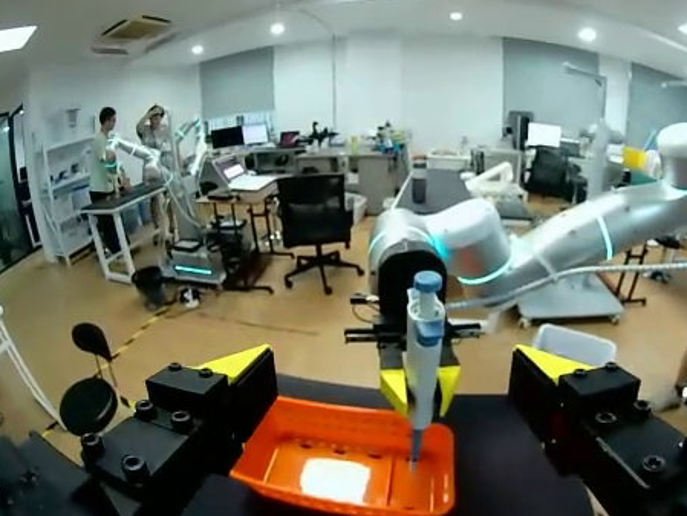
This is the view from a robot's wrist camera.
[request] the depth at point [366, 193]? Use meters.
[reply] I'd say 3.646 m.
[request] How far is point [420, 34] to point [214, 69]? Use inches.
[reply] Somewhere around 146.5 in.
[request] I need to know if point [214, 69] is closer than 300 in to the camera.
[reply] yes
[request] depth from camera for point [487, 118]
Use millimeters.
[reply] The camera is 4284 mm from point [487, 118].
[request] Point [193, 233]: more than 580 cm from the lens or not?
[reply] no
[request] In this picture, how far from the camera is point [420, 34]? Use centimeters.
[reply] Around 394.5 cm.
